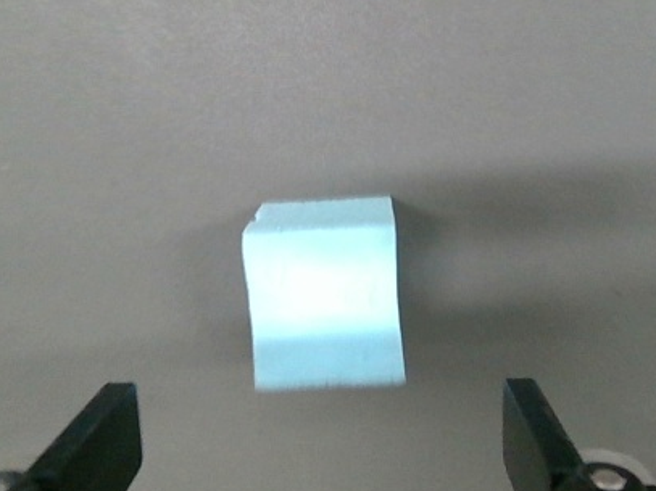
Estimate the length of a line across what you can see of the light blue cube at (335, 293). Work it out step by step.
Physical size: about 5.4 cm
Edge pixels: (248, 298), (395, 290)
Apparent size = sqrt((395 - 248)^2 + (298 - 290)^2) = 147 px
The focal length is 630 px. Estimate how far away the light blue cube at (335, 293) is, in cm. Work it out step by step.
Depth = focal length * physical size / apparent size = 630 * 5.4 / 147 = 23.1 cm
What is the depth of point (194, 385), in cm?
30.1
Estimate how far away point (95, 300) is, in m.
0.295
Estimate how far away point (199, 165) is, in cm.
28.4
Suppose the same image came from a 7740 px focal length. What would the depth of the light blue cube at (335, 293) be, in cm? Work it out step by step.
Depth = focal length * physical size / apparent size = 7740 * 5.4 / 147 = 284.3 cm
